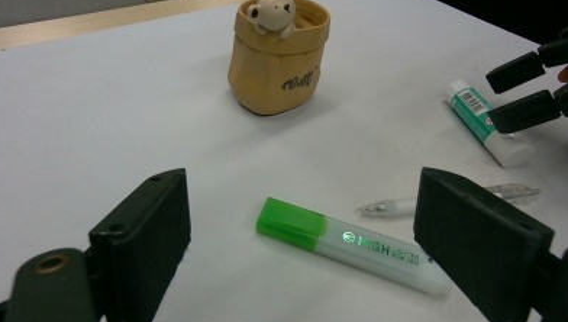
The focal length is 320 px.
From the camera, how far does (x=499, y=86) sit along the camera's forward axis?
0.313 metres

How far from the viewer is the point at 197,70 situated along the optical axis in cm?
32.0

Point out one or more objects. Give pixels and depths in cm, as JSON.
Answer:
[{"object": "glue stick", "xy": [487, 119], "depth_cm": 28.2}, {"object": "highlighter", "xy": [352, 245], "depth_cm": 19.0}, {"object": "small white bear", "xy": [273, 10], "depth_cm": 21.1}]

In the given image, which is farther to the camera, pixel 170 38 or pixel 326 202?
pixel 170 38

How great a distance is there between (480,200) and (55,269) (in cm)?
9.4

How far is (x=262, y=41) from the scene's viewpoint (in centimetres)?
23.4

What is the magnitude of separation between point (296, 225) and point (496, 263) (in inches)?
5.17

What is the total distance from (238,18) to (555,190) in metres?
0.295

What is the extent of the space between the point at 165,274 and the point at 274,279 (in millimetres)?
114

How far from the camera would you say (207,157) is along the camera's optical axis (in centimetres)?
24.1

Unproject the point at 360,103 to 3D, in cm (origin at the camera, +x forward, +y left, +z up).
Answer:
(31.3, -7.5, 5.7)

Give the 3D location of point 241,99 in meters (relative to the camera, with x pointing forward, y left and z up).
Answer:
(0.276, 0.038, 0.054)

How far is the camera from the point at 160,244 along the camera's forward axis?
0.075m

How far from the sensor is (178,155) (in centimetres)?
23.8

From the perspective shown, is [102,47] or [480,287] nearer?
[480,287]

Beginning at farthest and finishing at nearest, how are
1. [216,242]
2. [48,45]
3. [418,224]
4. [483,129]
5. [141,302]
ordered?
[48,45] > [483,129] > [216,242] > [418,224] > [141,302]

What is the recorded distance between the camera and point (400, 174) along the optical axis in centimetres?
25.4

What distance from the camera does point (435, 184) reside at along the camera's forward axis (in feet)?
0.292
